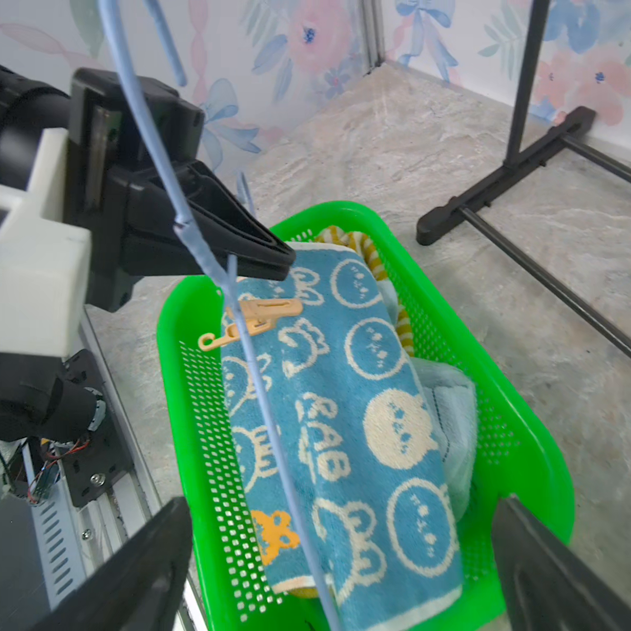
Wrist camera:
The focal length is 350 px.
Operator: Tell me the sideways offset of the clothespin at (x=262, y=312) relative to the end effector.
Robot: 6.6 cm to the left.
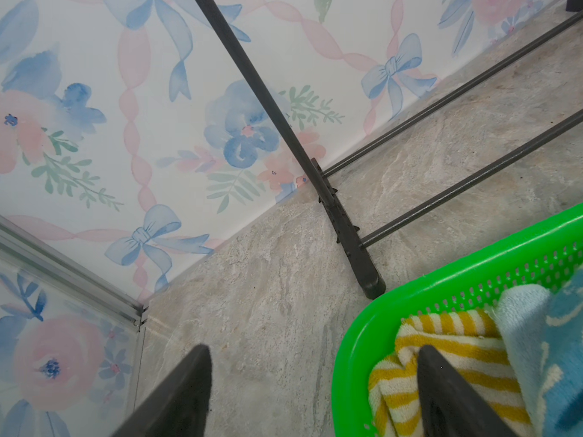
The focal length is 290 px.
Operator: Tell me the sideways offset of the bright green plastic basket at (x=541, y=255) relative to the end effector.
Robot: 16.4 cm to the right.
